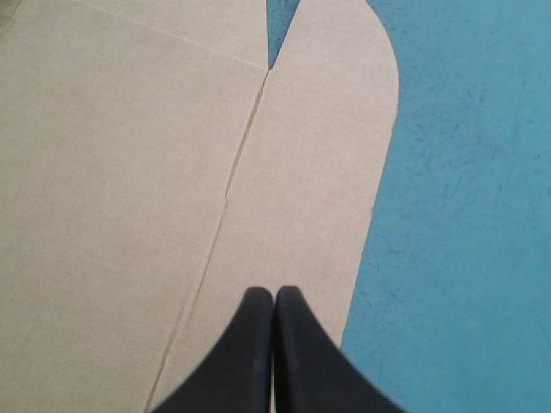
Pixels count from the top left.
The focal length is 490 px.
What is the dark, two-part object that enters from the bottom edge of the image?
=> A robot gripper
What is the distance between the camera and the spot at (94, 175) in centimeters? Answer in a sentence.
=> The z-distance from the camera to the spot at (94, 175) is 32.5 cm.
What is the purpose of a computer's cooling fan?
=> A cooling fan moves air through the computer to carry heat away from its components.
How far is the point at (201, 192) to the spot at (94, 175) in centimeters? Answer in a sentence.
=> The point at (201, 192) and the spot at (94, 175) sit about 7.0 cm from each other.
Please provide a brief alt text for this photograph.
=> Dark gripper above a flat item on a surface
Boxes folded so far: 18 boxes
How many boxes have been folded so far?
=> A total of 18 boxes have been folded so far.
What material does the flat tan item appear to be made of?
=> Cardboard
